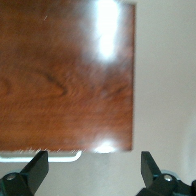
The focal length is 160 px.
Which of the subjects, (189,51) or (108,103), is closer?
(108,103)

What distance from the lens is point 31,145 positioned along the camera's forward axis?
26.0 cm

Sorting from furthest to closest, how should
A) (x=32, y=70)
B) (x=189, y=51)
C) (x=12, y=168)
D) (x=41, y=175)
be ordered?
(x=189, y=51) > (x=12, y=168) > (x=32, y=70) > (x=41, y=175)

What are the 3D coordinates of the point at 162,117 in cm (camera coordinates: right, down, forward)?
(20.4, 6.3, 49.0)

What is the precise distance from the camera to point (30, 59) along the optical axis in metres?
0.259

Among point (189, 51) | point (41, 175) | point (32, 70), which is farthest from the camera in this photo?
point (189, 51)

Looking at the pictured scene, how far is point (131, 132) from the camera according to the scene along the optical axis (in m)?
0.271

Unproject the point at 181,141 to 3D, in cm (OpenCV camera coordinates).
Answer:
(26.6, 13.8, 49.2)

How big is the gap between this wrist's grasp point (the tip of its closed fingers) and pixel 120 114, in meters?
0.119

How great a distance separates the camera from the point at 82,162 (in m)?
0.472

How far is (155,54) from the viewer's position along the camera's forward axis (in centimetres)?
49.2

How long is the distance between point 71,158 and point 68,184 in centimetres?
20.3

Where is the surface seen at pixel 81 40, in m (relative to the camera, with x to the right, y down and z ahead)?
(-0.027, -0.095, 0.265)

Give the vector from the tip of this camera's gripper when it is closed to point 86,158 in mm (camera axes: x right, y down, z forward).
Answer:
(-31, 117, 309)

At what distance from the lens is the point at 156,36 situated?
493mm

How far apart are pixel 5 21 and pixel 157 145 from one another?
1.603 ft

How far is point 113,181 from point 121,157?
0.253 ft

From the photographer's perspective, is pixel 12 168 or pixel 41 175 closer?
pixel 41 175

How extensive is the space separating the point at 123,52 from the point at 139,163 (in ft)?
1.191

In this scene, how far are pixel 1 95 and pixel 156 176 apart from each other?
0.251 m

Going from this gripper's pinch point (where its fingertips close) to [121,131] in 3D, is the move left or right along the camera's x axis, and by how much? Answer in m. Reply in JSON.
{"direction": "right", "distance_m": 0.044}

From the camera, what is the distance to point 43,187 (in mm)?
463

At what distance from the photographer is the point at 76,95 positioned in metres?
0.264

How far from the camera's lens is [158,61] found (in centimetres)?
49.2

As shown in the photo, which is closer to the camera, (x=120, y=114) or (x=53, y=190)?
(x=120, y=114)

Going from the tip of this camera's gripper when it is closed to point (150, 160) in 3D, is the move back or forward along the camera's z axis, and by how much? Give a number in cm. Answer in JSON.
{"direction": "back", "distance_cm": 3.6}

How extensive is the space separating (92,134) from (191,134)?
389 mm
